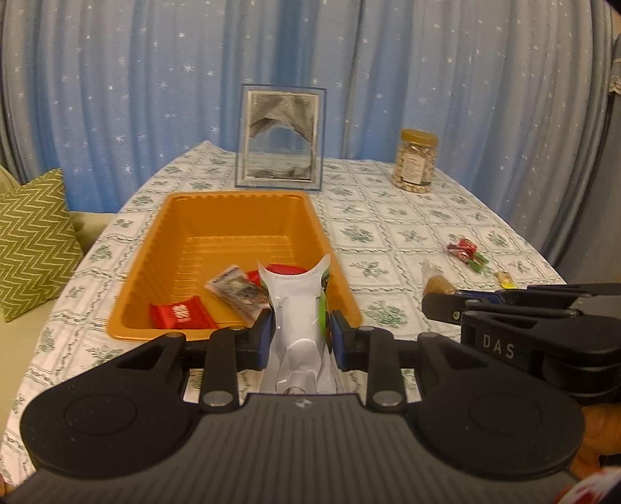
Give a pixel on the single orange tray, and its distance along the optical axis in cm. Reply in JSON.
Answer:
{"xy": [233, 209], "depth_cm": 42.1}

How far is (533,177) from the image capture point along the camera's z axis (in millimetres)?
995

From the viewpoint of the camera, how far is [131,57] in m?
0.632

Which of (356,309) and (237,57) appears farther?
(237,57)

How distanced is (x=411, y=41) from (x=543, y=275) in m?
0.756

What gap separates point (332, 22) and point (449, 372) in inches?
33.16

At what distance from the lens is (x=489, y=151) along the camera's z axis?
2.931 feet

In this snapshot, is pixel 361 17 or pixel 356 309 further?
pixel 361 17

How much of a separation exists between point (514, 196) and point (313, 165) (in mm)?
1070

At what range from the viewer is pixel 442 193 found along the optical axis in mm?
664

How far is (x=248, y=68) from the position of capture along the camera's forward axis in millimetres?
719

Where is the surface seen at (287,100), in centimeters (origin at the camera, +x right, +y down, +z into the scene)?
(-3.2, -29.3, 53.5)

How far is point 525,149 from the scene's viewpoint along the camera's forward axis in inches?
35.39

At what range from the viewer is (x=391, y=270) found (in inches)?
15.67

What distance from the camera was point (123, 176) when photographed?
0.852 m

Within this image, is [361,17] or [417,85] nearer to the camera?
[361,17]

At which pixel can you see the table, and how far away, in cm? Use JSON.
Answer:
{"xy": [388, 216], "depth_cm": 52.4}

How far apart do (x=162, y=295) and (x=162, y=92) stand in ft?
2.411

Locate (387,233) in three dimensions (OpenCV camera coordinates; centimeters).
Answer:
(14.2, -1.9, 47.6)
